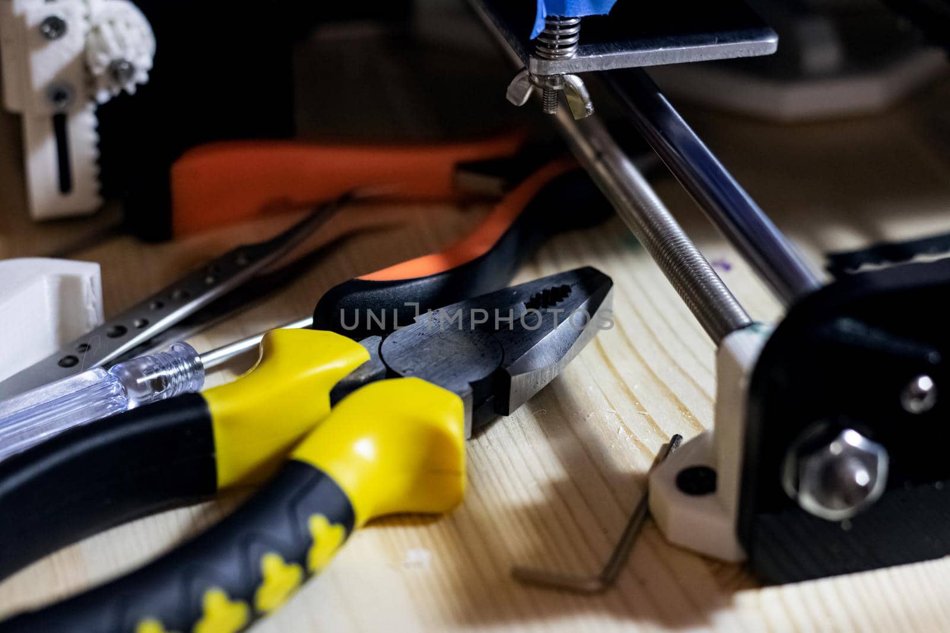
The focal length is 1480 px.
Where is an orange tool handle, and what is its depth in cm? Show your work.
Position in the image: (311, 175)
Edge pixels: (171, 189), (519, 146)
Span in pixels = sqrt((519 - 171)**2 + (189 - 146)**2) = 351 px
Actual span ~ 9.4 cm
Distance = focal length * actual span / span in pixels = 1480 * 9.4 / 351 = 39.6 cm
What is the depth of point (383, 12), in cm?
53.3
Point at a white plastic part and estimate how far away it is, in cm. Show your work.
Position in the image: (715, 454)
Edge pixels: (690, 549), (747, 328)
Span in pixels = sqrt((747 - 690)**2 + (549 - 328)**2) = 228 px
Actual span ~ 4.4 cm
Distance = focal length * actual span / span in pixels = 1480 * 4.4 / 228 = 28.6 cm
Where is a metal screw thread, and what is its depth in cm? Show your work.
Position in the image: (654, 227)
Edge pixels: (564, 113), (734, 329)
Span in pixels = sqrt((734 - 564)**2 + (329 - 113)**2) = 275 px
Actual span ~ 6.1 cm
Distance = focal length * actual span / span in pixels = 1480 * 6.1 / 275 = 32.8 cm
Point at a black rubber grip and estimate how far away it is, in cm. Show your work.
Position in the image: (470, 275)
Edge pixels: (313, 327), (601, 196)
Span in pixels = sqrt((601 - 313)**2 + (327 - 196)**2) = 316 px
Actual span ~ 7.4 cm
Distance = focal length * actual span / span in pixels = 1480 * 7.4 / 316 = 34.7 cm
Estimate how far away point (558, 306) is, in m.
0.324
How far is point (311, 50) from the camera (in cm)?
52.1
